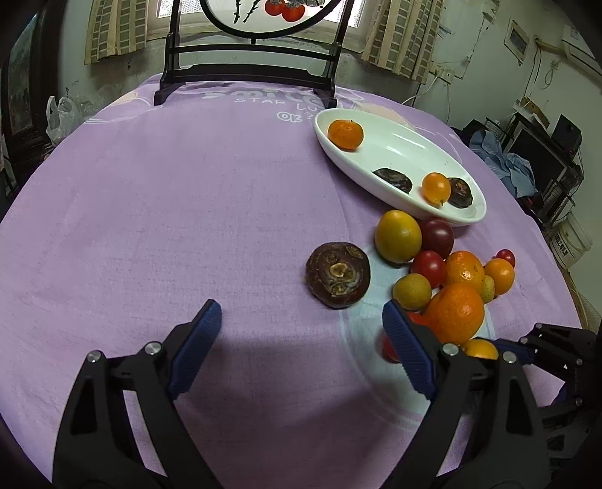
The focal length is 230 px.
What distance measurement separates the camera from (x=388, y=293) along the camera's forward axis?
156mm

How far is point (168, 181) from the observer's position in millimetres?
180

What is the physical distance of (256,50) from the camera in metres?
0.336

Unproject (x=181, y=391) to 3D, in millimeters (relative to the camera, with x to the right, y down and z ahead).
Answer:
(-41, 52, 59)

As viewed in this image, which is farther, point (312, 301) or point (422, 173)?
point (422, 173)

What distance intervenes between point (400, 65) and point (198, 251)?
3.403 ft

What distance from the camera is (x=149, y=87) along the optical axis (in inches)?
14.01

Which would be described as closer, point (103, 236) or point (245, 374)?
point (245, 374)

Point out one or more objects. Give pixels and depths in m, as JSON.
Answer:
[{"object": "black wooden stand", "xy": [248, 72], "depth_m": 0.373}, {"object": "dish", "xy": [406, 151], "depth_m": 0.324}, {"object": "dark brown fruit", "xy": [338, 275], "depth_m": 0.135}]

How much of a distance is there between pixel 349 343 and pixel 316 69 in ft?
3.680

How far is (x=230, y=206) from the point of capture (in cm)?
17.5

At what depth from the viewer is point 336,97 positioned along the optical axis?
46.6cm

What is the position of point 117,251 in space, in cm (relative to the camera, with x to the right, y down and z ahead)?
(-13.0, 0.9, 12.7)

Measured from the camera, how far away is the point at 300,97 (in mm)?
397

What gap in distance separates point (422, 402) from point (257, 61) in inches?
45.59

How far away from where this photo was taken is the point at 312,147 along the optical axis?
26.2cm

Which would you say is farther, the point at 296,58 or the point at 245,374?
the point at 296,58

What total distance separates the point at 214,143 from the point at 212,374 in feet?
0.749
